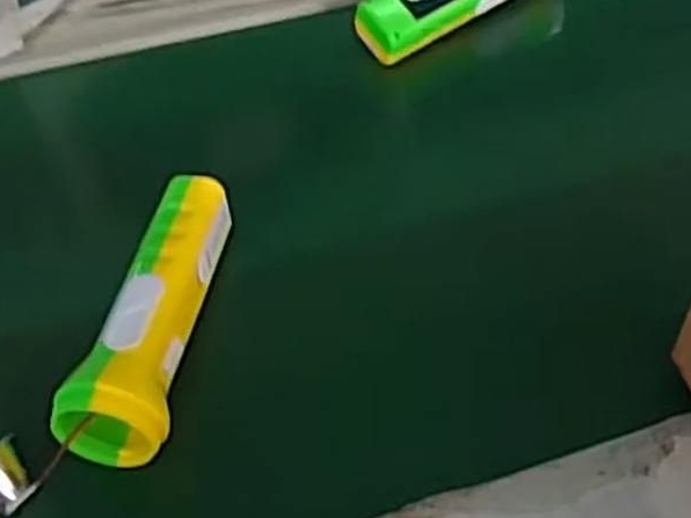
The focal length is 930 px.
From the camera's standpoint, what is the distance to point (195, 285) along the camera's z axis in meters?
0.493

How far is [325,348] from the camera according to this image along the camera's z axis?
66.8cm

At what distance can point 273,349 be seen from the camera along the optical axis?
0.624 m

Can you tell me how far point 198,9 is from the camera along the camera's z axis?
0.688m

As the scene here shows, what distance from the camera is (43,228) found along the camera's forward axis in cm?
79.7

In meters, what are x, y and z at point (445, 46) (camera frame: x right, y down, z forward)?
(0.073, -0.150, 0.672)

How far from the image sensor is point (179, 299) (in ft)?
1.569

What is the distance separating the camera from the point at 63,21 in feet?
2.230

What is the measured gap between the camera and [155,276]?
1.556 feet

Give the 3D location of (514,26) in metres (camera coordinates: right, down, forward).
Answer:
(0.126, -0.171, 0.692)

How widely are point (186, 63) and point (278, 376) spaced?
37.8 cm

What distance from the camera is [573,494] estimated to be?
1.361ft

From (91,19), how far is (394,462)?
38.4 cm

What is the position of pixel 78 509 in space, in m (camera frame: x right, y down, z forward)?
(-0.132, 0.125, 0.468)
